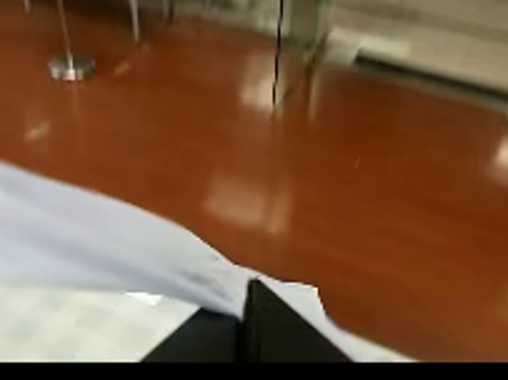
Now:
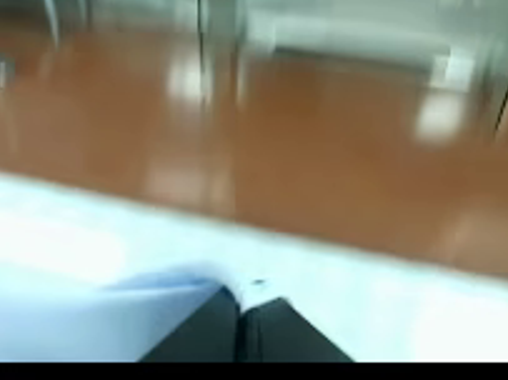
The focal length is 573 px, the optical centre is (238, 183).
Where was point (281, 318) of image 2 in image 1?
on the gripper
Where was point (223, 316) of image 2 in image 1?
on the gripper
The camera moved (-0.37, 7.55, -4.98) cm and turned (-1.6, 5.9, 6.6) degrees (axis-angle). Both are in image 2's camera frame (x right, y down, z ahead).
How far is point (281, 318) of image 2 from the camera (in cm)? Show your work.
In image 1: it moves with the camera, so can't triangulate
Depth by eye ≈ 16.0 cm
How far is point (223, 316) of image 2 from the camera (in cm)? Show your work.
In image 1: it moves with the camera, so can't triangulate
Depth by eye ≈ 16.1 cm
